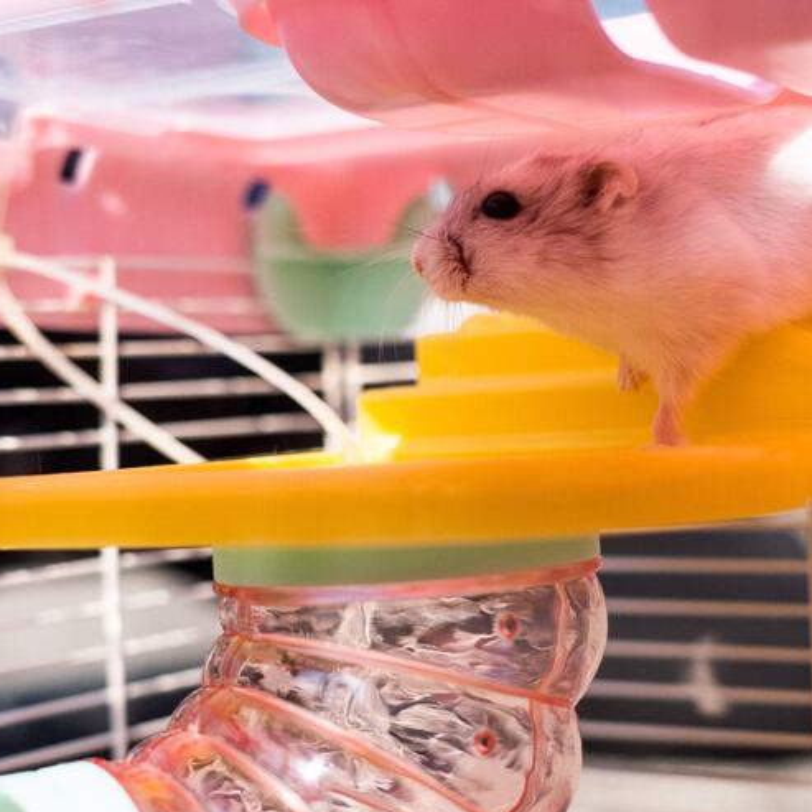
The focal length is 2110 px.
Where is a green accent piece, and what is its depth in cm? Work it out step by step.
Location: (392, 562)
Opposite edges: (214, 569), (597, 552)
Apparent size = √((597 − 214)² + (569 − 552)²) = 383 px
Actual size ≈ 5.7 cm
Depth = focal length × actual size ÷ apparent size = 2110 × 5.7 ÷ 383 = 31.4 cm
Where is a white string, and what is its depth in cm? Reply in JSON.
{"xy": [186, 326], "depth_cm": 38.8}
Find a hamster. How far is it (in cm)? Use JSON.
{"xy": [694, 241], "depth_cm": 31.5}
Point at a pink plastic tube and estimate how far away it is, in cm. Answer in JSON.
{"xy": [336, 742], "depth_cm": 32.1}
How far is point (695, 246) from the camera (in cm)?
31.5
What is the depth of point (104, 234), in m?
0.43
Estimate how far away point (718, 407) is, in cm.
32.2
